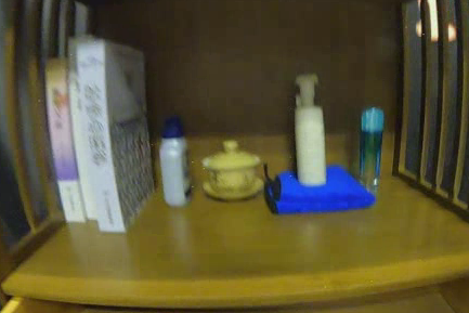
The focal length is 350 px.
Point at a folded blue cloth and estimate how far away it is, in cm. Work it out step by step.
Position in the image: (322, 193)
Opposite edges: (267, 196), (360, 185)
Size in pixels = sqrt((360 - 267)^2 + (196 - 185)^2) = 94 px
Physical size ≈ 13.0 cm
Distance from the camera = focal length * physical size / size in pixels = 350 * 13.0 / 94 = 48.4 cm
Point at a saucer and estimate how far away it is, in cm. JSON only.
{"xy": [233, 196], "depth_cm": 48.2}
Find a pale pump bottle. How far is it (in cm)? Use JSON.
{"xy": [310, 132], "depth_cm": 49.1}
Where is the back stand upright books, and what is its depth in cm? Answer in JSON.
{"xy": [104, 132], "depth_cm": 34.3}
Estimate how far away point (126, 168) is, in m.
0.402
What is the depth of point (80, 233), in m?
0.380
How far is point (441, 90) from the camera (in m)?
0.424
